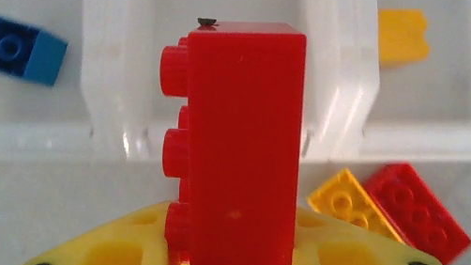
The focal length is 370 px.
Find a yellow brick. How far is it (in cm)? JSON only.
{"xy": [402, 35], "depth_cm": 22.3}
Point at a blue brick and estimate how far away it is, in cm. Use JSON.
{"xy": [19, 49], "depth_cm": 21.0}
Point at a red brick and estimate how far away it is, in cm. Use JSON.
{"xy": [237, 168], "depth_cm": 6.0}
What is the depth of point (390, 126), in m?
0.209
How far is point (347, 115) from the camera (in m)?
0.189
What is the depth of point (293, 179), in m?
0.060
